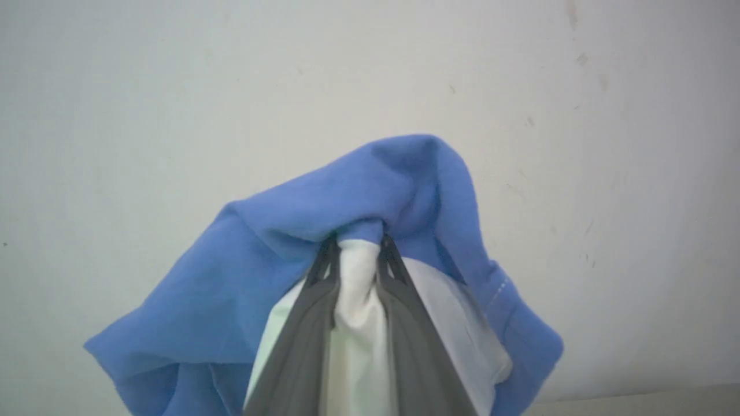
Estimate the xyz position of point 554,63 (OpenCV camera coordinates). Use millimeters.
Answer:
(250, -183, 372)

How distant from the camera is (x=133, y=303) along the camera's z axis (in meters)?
0.441

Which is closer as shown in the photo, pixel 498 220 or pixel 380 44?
pixel 380 44

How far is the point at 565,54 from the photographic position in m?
0.367

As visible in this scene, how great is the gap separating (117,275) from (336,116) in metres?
0.412

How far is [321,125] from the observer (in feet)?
1.251

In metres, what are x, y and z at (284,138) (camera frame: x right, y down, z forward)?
(-0.111, -0.083, 0.383)

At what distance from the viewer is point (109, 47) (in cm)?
34.0

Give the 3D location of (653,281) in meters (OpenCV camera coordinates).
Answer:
(0.505, 0.143, 0.480)

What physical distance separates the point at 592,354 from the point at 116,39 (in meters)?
0.904

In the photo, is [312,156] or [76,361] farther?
[76,361]

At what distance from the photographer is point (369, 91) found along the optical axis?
0.376 meters

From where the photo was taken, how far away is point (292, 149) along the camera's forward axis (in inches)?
15.25

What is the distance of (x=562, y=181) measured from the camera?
41.9 cm

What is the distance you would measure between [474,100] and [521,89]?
0.218 feet

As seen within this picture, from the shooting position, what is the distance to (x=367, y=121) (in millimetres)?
382

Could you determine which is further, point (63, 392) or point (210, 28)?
point (63, 392)

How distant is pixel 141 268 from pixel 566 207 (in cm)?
65.2

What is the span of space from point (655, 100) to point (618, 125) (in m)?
0.065

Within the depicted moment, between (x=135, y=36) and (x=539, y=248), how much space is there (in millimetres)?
633

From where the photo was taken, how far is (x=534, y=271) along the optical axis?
1.510 ft
